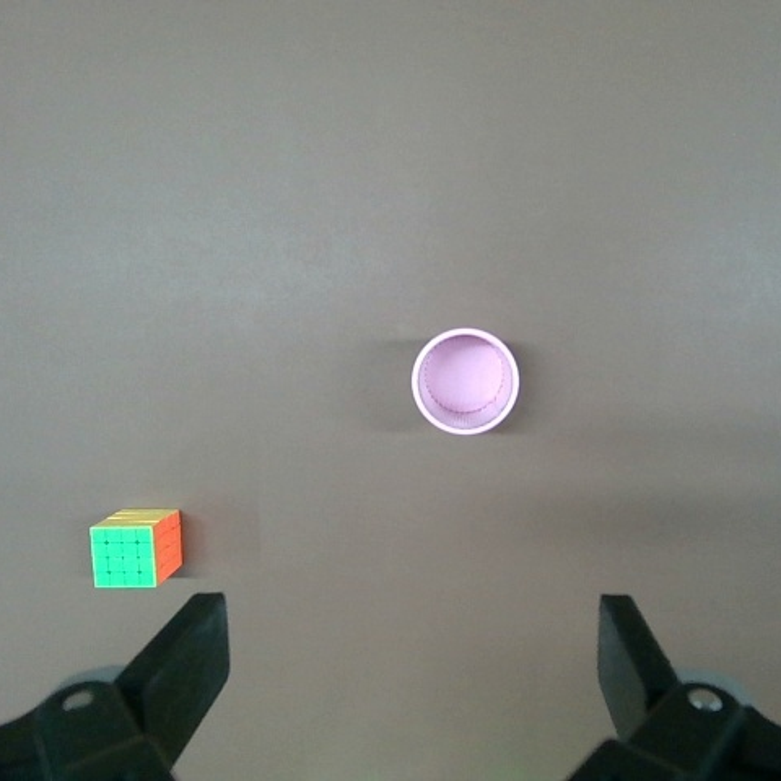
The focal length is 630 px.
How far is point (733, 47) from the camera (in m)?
0.591
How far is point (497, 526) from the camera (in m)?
0.642
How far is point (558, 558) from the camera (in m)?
0.646
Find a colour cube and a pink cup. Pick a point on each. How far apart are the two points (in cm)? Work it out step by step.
Colour cube: pixel (135, 545), depth ~ 58.3 cm
Pink cup: pixel (466, 373), depth ~ 61.6 cm
Offset across the image ~ 34.8 cm
Depth offset = 61.6 - 58.3 = 3.3 cm
Total distance = sqrt(offset across the image**2 + depth offset**2) = sqrt(34.8**2 + 3.3**2) = 35.0 cm
